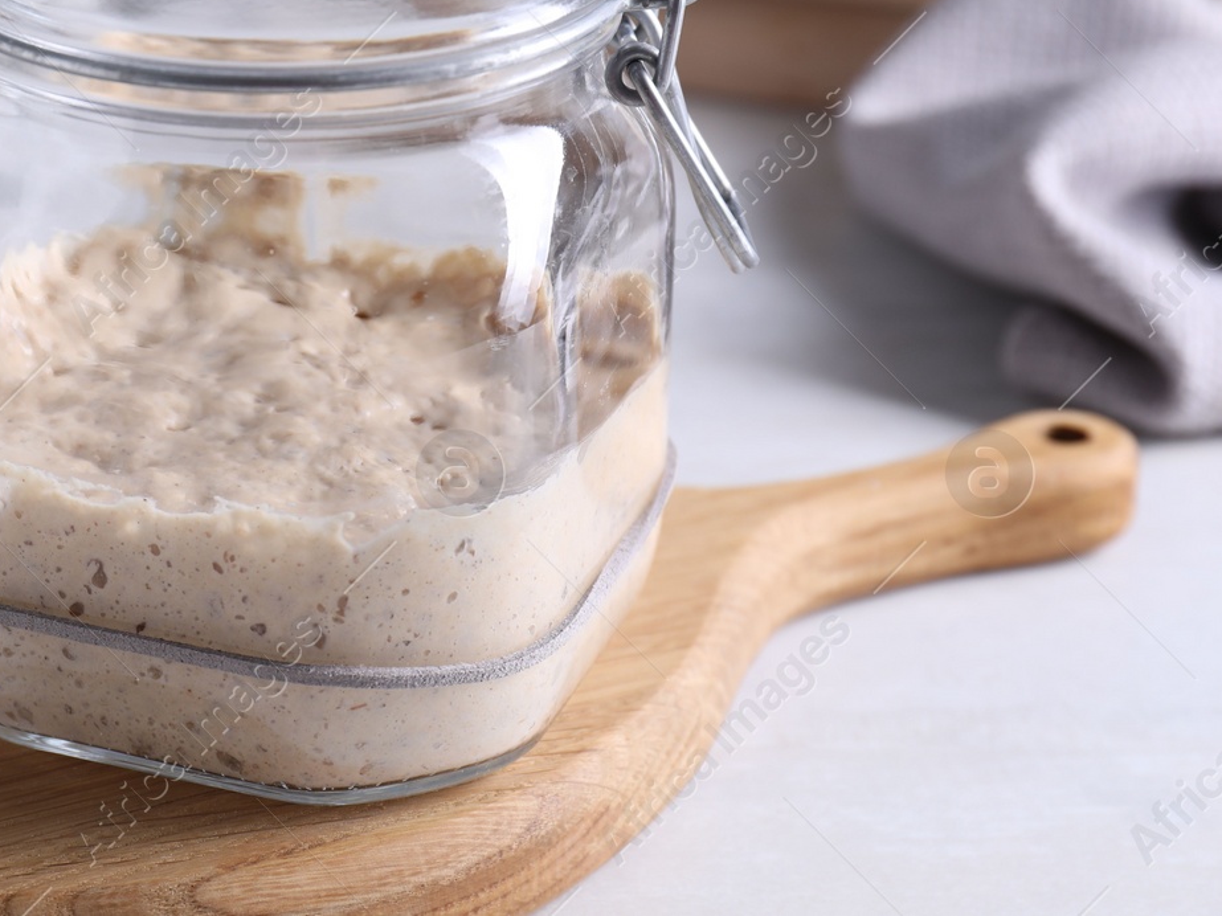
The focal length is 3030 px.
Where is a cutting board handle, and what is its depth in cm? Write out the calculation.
Position in the image: (957, 508)
Edge pixels: (750, 555), (1135, 466)
Size in pixels = sqrt((1135 - 750)^2 + (555 - 466)^2) = 395 px
Physical size: about 6.4 cm
Distance = focal length * physical size / size in pixels = 3030 * 6.4 / 395 = 49.1 cm
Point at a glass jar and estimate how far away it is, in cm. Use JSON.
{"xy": [195, 290], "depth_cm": 43.6}
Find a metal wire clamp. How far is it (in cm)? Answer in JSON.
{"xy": [658, 74], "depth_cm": 41.5}
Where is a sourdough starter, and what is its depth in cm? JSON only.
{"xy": [269, 495], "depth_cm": 39.3}
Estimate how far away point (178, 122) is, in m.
0.397
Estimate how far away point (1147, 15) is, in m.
0.615
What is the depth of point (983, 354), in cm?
56.2
